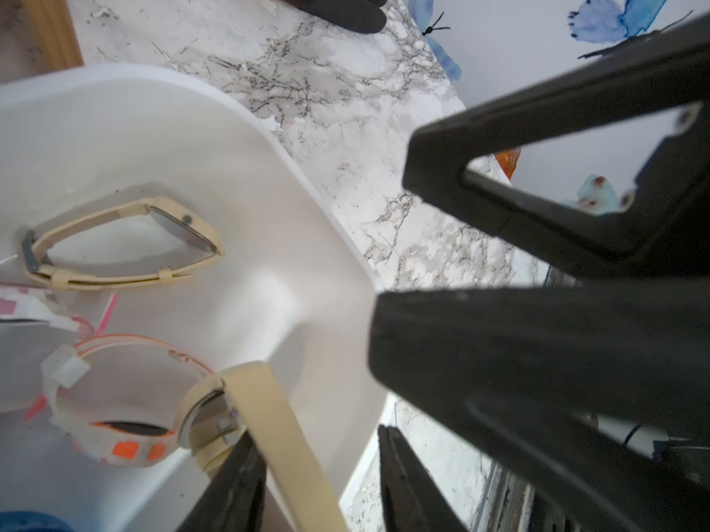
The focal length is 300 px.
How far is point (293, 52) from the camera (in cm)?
24.8
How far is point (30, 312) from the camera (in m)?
0.101
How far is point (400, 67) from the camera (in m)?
0.336
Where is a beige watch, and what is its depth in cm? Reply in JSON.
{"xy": [175, 218], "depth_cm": 13.1}
